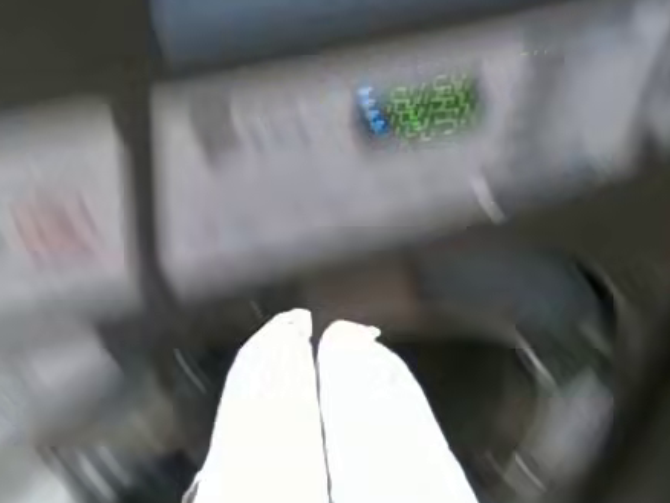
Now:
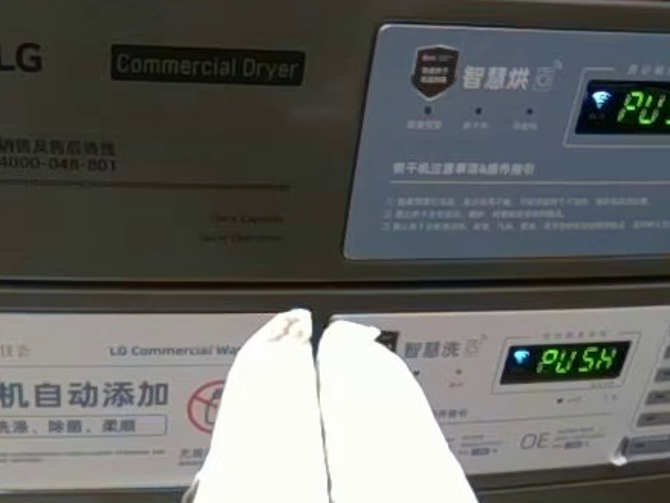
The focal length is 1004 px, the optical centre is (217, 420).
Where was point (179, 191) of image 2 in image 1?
out of view
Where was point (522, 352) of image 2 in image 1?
[369, 102]
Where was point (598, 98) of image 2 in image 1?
out of view
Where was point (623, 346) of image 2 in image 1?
[475, 75]
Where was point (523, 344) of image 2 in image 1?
[369, 93]
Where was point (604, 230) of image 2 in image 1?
out of view
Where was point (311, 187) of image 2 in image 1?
out of view
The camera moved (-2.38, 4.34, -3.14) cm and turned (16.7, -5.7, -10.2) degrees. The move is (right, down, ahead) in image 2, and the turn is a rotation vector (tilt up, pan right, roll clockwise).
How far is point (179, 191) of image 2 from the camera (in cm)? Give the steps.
In image 1: out of view, so can't triangulate
Estimated depth: about 42.5 cm
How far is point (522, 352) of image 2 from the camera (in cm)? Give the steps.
In image 1: (369, 102)
Lens distortion: small
Without the rotation = (369, 102) rotated by (-16.7, 5.7, 10.2) degrees = (492, 440)
Shift in y = 440 - 352 = 88 px
Pixels from centre = 440 - 420 = 20 px
Depth = (focal length * move down - pixels from centre * move ahead) / shift = (1004 * 4.34 - 20 * (-3.14)) / 88 = (4357.36 - (-62.8)) / 88 = 4420.16 / 88 = 50.2 cm
